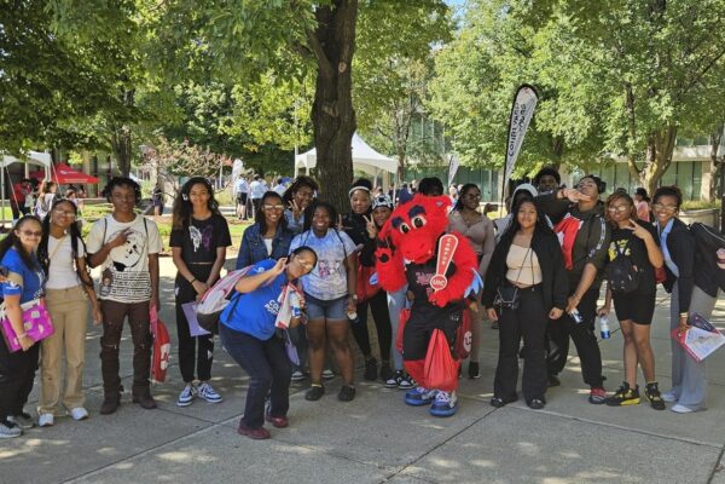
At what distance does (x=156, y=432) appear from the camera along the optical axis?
437 centimetres

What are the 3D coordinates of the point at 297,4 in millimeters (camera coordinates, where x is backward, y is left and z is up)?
(-4512, 452, 1659)

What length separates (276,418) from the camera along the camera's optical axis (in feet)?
14.6

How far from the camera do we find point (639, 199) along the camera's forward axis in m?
9.48

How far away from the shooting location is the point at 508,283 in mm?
4914

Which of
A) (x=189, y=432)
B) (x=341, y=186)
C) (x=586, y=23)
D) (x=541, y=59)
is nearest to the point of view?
(x=189, y=432)

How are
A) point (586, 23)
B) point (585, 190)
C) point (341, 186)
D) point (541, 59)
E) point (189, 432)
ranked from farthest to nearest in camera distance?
1. point (541, 59)
2. point (586, 23)
3. point (341, 186)
4. point (585, 190)
5. point (189, 432)

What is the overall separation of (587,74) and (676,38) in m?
2.17

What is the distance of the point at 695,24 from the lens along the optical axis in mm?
14859

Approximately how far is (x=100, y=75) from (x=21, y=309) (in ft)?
16.9

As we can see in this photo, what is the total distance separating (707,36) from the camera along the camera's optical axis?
15.0 meters

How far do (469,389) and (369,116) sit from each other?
1294 centimetres

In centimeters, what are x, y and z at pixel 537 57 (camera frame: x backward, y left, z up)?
(-2105, -569, 601)

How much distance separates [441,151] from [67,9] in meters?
41.0

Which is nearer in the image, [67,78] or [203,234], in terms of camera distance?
[203,234]

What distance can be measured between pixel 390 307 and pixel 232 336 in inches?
63.1

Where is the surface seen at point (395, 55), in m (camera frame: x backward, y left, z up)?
(-14.22, -0.73, 4.11)

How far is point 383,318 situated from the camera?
224 inches

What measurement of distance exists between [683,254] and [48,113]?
7196mm

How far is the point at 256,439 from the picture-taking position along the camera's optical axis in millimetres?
4234

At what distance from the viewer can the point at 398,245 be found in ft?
16.1

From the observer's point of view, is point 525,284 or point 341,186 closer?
point 525,284
